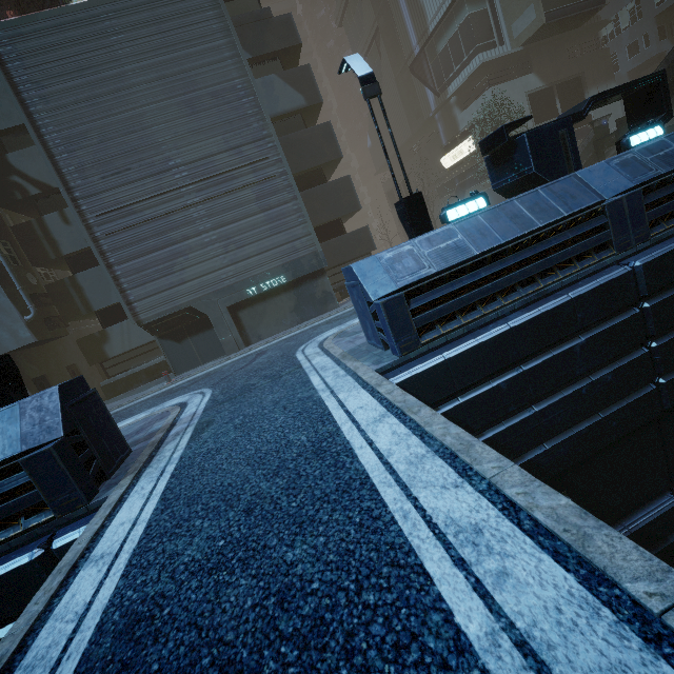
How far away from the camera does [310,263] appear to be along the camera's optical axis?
16.6 metres

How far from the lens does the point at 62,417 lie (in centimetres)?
596

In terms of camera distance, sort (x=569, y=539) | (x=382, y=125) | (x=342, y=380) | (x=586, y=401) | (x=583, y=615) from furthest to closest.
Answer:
(x=382, y=125) → (x=586, y=401) → (x=342, y=380) → (x=569, y=539) → (x=583, y=615)

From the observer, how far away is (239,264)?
15.9 m

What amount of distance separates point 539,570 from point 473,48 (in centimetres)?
3603

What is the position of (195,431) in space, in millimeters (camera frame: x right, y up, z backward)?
(-3034, -2019, -7219)

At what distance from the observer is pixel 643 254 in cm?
739

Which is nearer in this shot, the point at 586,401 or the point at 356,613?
the point at 356,613

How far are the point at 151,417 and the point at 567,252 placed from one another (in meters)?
11.7

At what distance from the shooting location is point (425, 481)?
3.11 metres

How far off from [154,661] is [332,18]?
316 feet

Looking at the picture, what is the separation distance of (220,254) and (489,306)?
12.6 m

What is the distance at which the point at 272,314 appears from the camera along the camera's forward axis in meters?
16.7

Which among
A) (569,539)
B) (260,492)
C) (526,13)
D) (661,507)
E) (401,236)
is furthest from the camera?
(401,236)

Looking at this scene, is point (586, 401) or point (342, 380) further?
point (586, 401)

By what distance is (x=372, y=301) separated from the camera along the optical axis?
679 centimetres

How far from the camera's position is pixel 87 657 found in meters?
2.71

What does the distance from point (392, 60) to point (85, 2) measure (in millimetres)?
31553

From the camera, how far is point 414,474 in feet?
10.7

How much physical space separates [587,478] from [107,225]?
18802 millimetres

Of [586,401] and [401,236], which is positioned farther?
[401,236]

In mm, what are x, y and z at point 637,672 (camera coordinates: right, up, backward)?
(1338, -1493, -1500)

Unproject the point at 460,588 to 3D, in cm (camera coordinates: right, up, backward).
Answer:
(78, -157, -211)
